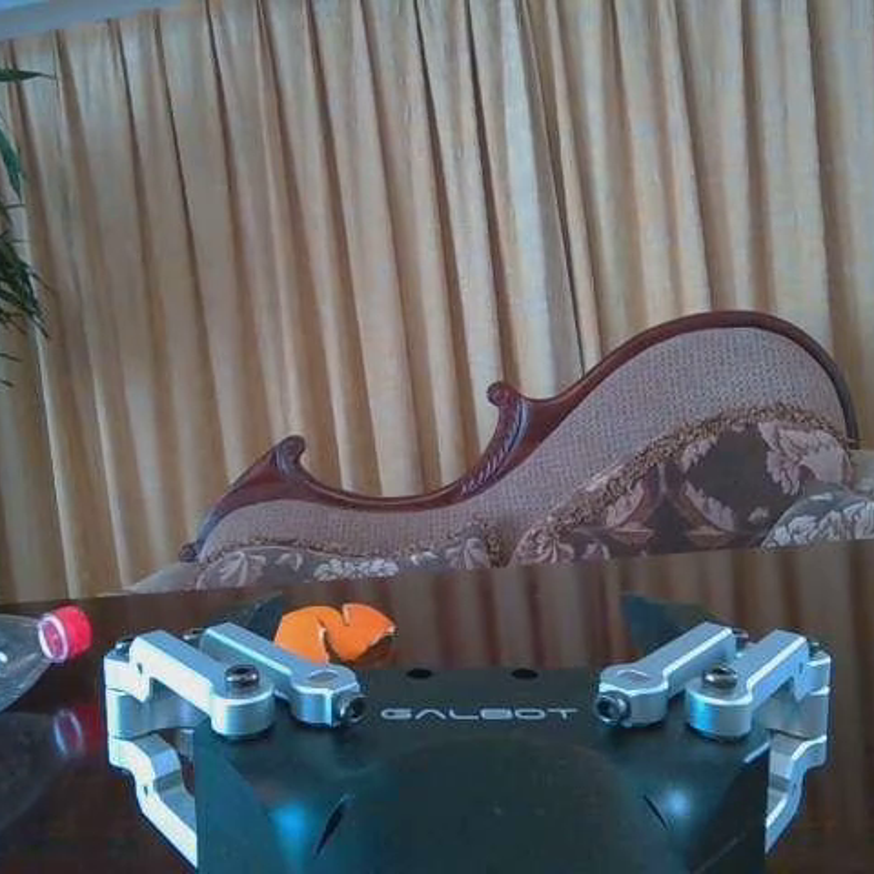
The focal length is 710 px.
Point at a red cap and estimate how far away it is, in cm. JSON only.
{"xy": [66, 629], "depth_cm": 44.4}
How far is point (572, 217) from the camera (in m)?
2.233
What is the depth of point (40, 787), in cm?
33.0
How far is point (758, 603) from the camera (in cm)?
45.5
